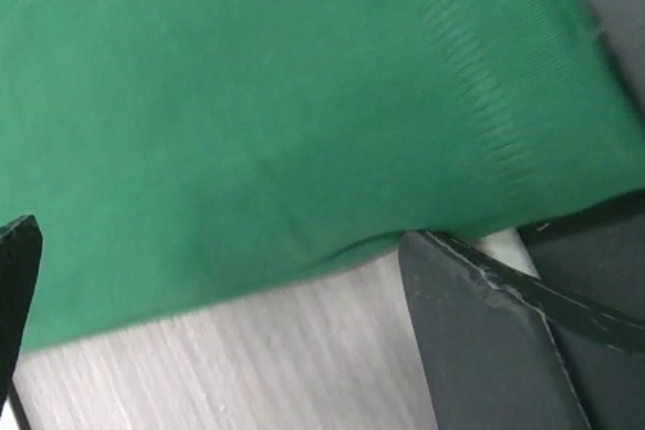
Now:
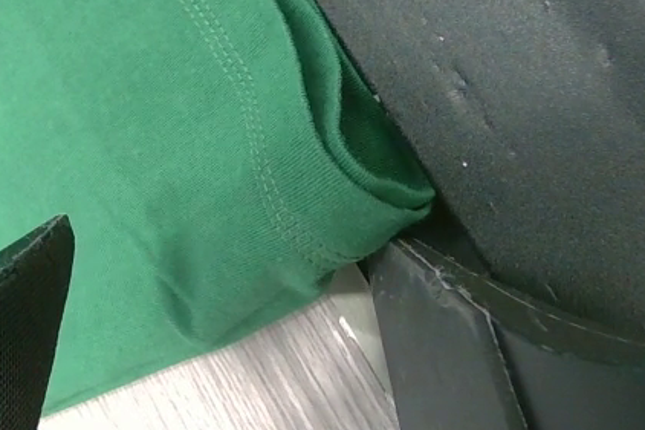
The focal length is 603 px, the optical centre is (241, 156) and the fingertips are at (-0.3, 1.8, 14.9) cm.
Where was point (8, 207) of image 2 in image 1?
[97, 114]
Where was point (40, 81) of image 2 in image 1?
out of view
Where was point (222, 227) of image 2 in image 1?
[368, 146]
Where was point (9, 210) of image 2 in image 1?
[98, 117]
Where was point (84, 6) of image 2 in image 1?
out of view
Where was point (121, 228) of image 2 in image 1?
[234, 142]
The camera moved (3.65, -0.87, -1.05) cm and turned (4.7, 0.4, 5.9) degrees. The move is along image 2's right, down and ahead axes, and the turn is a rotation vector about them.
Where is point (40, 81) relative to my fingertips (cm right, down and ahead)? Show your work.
Same point in image 1: out of view, so can't triangulate
Estimated depth ~ 19.9 cm
Right of the camera = (x - centre x) * depth / focal length = (40 - 241) * 19.9 / 603 = -6.6 cm
Down from the camera = (y - centre y) * depth / focal length = (81 - 156) * 19.9 / 603 = -2.5 cm
From the fingertips = (right, down, depth) - fingertips = (-6.6, -2.5, 19.9) - (-0.3, 1.8, 14.9) = (-6.3, -4.3, 5.0) cm
Would the fingertips close on that exact spot? no
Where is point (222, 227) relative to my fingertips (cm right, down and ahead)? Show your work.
Same point in image 1: (368, 146)
Lens distortion: small
Corrected for the turn = (368, 146) rotated by (-4.7, -0.4, -5.9) degrees = (365, 183)
Parallax in x = 365 - 222 = 143 px
Pixels from centre = 365 - 241 = 124 px
Depth = (focal length * move right - pixels from centre * move ahead) / parallax = (603 * 3.65 - 124 * (-1.05)) / 143 = (2200.95 - (-130.2)) / 143 = 2331.15 / 143 = 16.3 cm
Right of the camera = (x - centre x) * depth / focal length = (222 - 241) * 16.3 / 603 = -0.5 cm
Down from the camera = (y - centre y) * depth / focal length = (227 - 156) * 16.3 / 603 = 1.9 cm
From the fingertips = (right, down, depth) - fingertips = (-0.5, 1.9, 16.3) - (-0.3, 1.8, 14.9) = (-0.2, 0.1, 1.4) cm
Would the fingertips close on that exact spot? maybe
